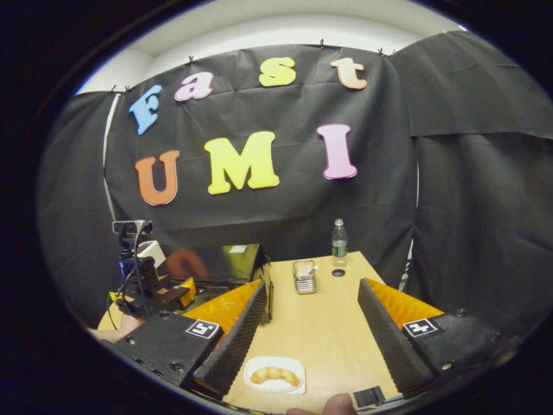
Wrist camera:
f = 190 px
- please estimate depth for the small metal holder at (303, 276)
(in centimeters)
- That's 58.8cm.
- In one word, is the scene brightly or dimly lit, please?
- Brightly
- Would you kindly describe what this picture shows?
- A wide-angle view from a gripper shows its two jaws over a wooden table with a bottle, a small metallic item and a white dish of food, in front of a black cloth backdrop with colorful letters.
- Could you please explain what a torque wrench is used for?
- It is used to tighten bolts or nuts to a specific torque.
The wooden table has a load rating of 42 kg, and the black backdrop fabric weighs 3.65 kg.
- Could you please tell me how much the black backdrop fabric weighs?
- 3.65 kg
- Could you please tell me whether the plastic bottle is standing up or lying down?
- Standing upright
